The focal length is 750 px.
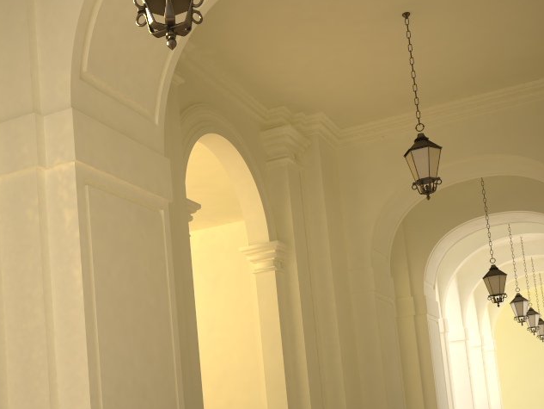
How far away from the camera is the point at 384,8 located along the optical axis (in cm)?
1040

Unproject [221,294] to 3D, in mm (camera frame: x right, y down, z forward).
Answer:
(-1345, 2384, 19843)

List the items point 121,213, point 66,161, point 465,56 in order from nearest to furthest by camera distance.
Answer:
point 66,161 < point 121,213 < point 465,56

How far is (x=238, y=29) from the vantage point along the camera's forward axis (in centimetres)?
1053

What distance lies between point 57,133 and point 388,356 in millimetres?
9203

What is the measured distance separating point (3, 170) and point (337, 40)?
616 centimetres

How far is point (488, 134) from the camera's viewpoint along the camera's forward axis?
13406 millimetres

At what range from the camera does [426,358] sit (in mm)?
17330

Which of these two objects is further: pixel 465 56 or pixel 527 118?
pixel 527 118

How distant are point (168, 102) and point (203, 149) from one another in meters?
5.51

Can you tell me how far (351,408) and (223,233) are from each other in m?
8.55

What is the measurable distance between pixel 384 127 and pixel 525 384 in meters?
27.1

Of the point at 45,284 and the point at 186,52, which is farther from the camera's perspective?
the point at 186,52

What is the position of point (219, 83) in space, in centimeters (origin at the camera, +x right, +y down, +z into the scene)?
(-79, -177, 1170)

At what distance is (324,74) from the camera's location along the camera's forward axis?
1207 cm

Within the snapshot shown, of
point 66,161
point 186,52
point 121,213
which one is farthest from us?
point 186,52

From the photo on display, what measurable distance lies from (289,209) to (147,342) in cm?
650

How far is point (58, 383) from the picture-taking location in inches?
222

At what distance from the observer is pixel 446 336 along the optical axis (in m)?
22.5

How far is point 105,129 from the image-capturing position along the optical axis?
645cm

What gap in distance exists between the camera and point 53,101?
6216 mm

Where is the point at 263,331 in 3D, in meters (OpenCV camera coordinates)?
(-0.14, 2.04, 11.96)

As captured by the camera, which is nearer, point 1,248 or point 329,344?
point 1,248
